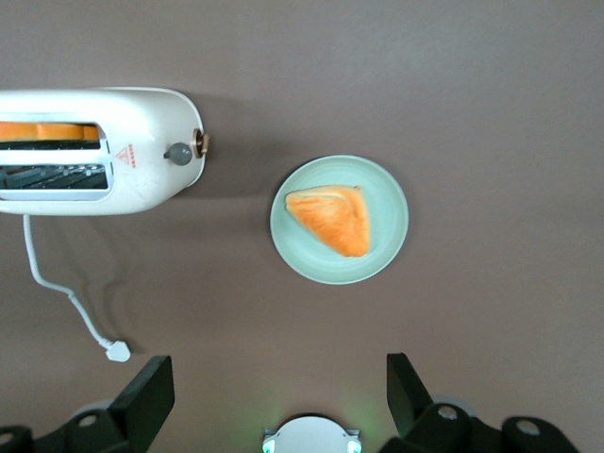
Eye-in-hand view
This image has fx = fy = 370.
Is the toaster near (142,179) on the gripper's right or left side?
Left, I think.

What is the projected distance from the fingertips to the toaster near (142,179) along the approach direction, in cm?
Around 22.7 cm to go.

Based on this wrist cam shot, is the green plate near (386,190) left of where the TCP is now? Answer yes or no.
no

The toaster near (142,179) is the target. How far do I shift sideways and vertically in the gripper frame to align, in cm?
The alignment correction needed for the toaster near (142,179) in the gripper frame is 16.0 cm left and 7.3 cm up.

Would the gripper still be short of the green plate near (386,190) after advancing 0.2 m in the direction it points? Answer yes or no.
yes

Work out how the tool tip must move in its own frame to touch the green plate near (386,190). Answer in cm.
The gripper should go 12.4 cm right, 5.9 cm up and 38.4 cm forward.

